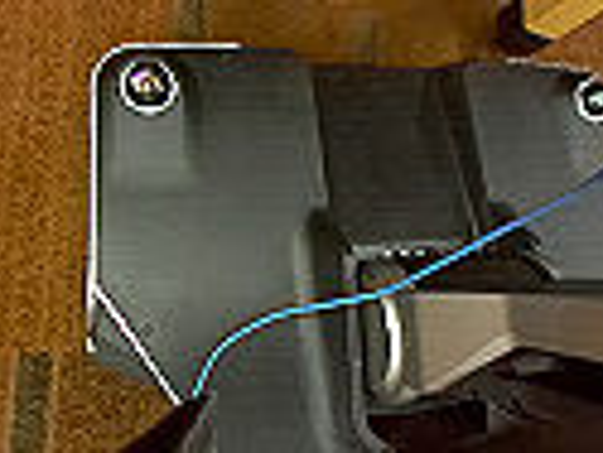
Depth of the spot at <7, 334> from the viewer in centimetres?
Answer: Looking through the camera, the spot at <7, 334> is about 61.8cm away.
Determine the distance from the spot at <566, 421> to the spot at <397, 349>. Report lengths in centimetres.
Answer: Measured in 3D, the distance from the spot at <566, 421> to the spot at <397, 349> is 13.0cm.
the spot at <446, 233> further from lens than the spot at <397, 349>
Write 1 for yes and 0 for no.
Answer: 1
